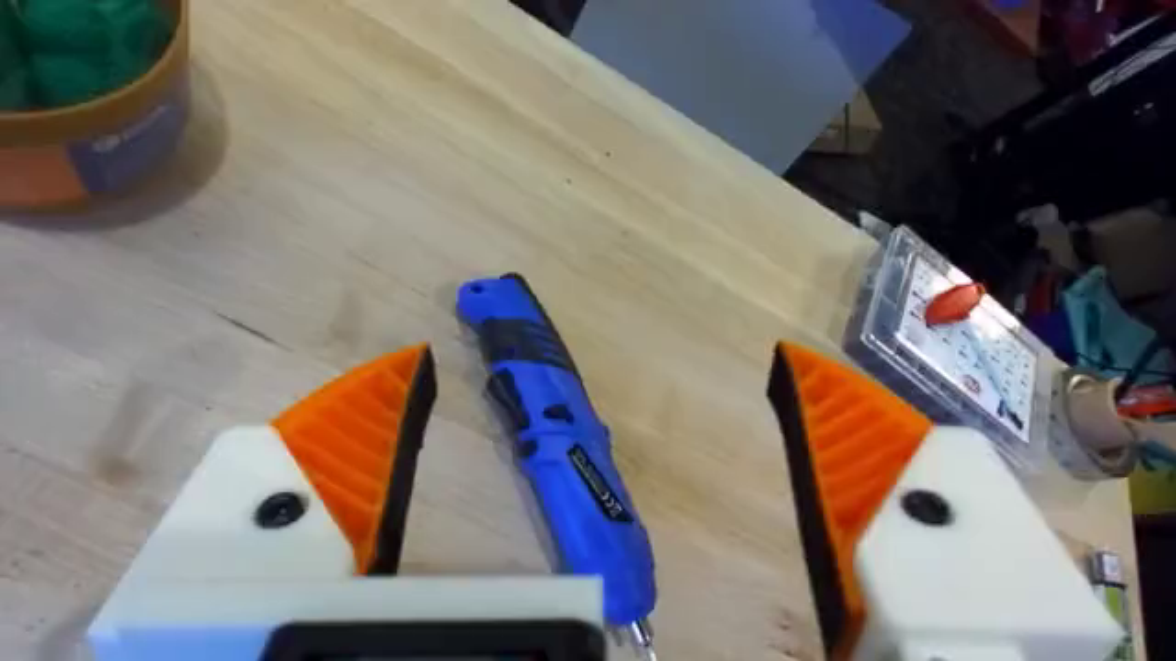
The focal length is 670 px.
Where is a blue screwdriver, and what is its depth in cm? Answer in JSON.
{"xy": [557, 441], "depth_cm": 35.8}
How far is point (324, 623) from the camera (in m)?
0.093
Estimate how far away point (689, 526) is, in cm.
42.2
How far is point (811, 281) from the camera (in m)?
0.549
